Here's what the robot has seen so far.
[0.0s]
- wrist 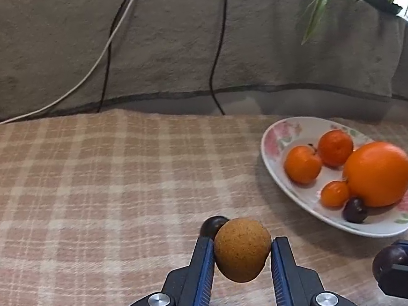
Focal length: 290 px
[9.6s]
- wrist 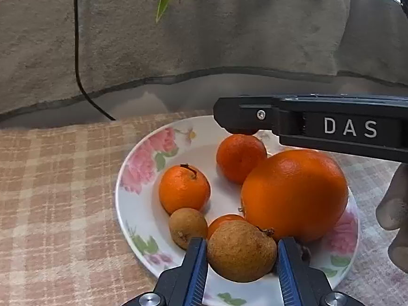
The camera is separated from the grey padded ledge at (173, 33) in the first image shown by 302 mm.
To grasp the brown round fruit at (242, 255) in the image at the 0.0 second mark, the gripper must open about 22 mm.
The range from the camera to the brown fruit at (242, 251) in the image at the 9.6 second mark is 109 mm.
